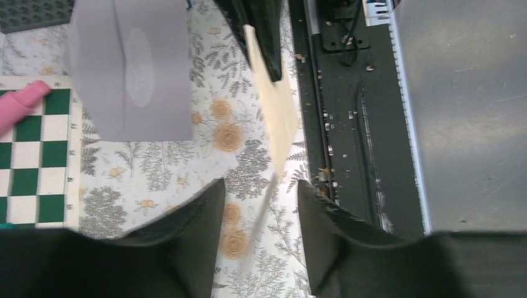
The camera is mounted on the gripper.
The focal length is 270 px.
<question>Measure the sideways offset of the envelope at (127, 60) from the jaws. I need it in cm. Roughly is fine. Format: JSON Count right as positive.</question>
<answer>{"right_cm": -18}</answer>
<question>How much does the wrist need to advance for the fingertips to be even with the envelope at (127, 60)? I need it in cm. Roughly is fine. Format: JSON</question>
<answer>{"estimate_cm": 24}</answer>
